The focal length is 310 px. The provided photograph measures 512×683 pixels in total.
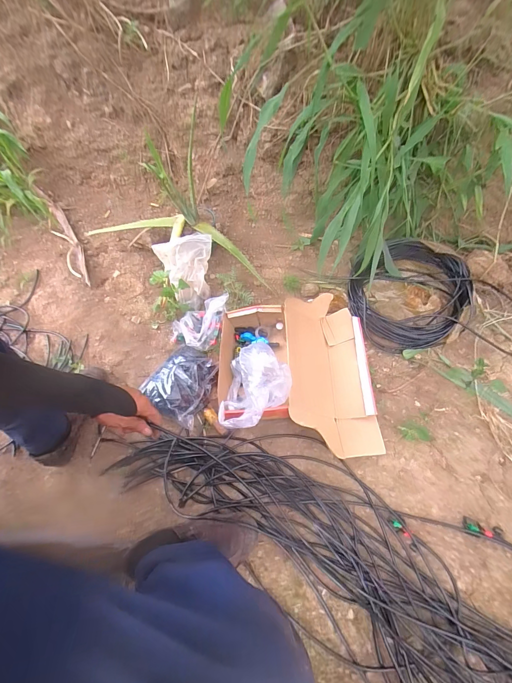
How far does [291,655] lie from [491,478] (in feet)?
2.170

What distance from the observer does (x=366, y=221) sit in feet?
3.282

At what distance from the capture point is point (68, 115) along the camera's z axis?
3.665 ft

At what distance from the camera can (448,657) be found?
21.21 inches

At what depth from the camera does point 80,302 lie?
992 millimetres

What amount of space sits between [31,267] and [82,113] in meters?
0.583

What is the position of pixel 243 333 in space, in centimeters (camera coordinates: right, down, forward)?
(-3.5, -2.2, 86.4)

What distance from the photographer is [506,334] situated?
853 millimetres

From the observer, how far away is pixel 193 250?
928mm

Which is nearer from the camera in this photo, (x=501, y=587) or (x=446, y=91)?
(x=501, y=587)

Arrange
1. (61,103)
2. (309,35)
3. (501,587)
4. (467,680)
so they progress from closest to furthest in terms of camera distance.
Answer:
(467,680), (501,587), (309,35), (61,103)

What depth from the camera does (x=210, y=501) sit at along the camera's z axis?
0.682 m

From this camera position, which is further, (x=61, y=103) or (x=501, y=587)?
(x=61, y=103)

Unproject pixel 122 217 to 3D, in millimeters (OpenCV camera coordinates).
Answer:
(-499, -465, 1147)

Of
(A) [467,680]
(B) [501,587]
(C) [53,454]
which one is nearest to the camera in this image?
(A) [467,680]

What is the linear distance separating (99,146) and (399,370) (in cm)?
127.5

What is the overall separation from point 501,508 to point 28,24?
1.921 m

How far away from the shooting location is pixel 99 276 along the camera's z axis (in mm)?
1057

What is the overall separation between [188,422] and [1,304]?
762 millimetres

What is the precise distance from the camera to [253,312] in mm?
830

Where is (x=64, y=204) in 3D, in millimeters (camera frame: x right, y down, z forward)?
(-759, -543, 1214)

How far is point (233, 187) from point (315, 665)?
4.126 ft

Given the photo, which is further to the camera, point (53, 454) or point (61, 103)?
point (61, 103)
